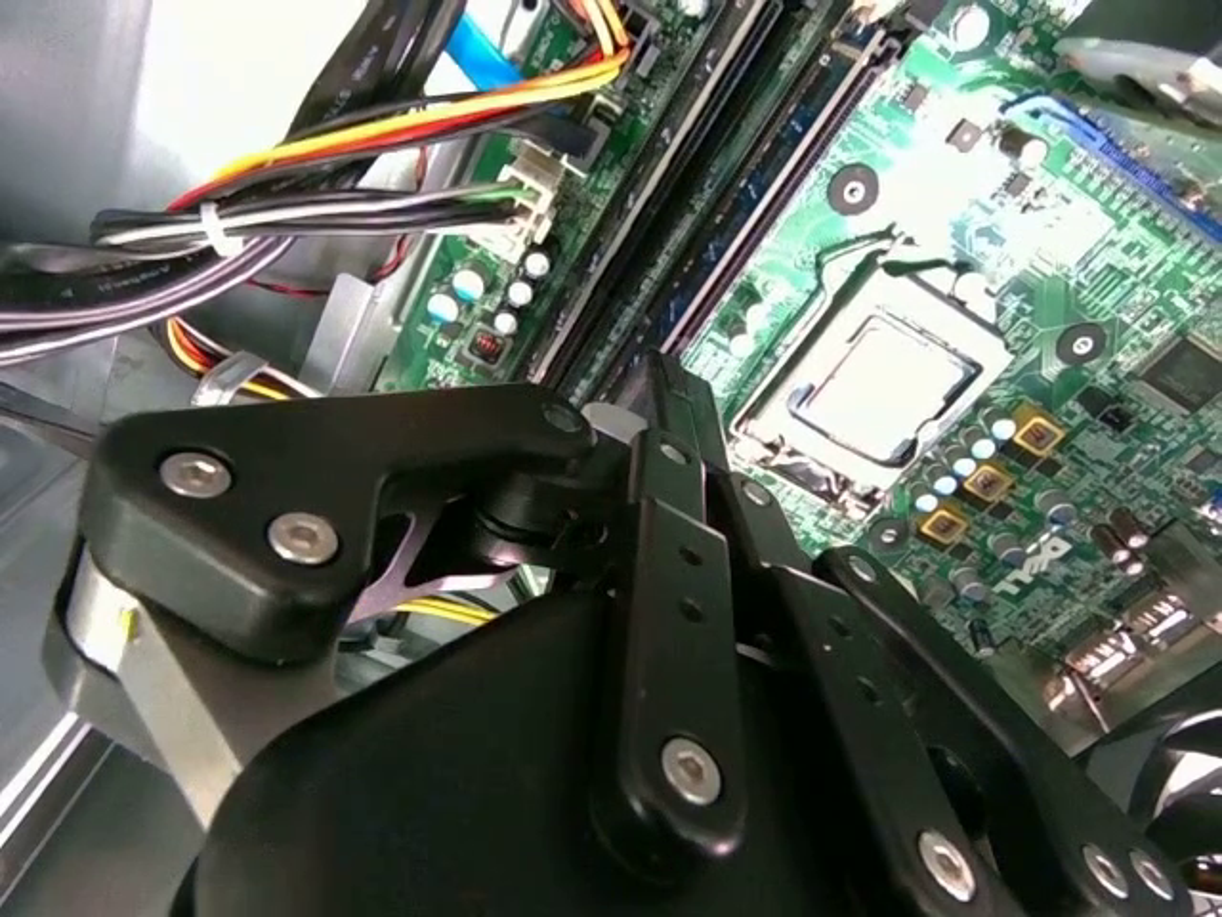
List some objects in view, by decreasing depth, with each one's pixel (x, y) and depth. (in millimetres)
- multicolored power cable: [195, 352], 187 mm
- green motherboard: [1053, 256], 184 mm
- blue cable: [468, 46], 133 mm
- multicolored power cable: [392, 130], 129 mm

